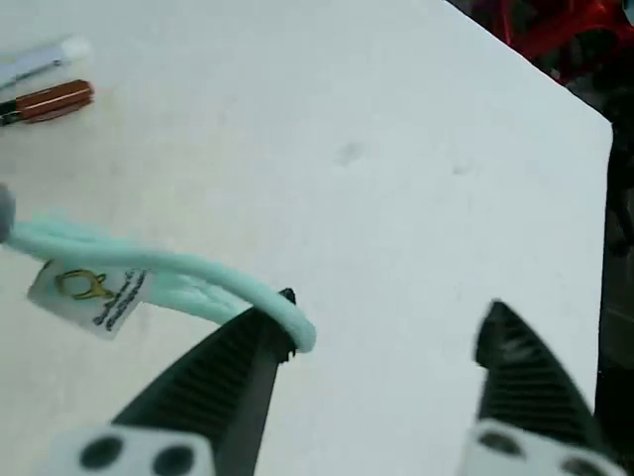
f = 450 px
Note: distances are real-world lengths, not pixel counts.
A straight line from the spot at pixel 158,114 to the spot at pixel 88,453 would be 25.7 centimetres long.
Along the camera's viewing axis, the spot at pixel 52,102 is 25.9 centimetres out.
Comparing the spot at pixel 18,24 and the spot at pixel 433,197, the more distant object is the spot at pixel 433,197.
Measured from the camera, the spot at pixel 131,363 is 26.1 centimetres away.
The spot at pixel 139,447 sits 7.4 centimetres from the camera.
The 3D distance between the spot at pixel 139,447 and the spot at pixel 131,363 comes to 20.8 centimetres.
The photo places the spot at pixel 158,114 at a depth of 29.1 centimetres.
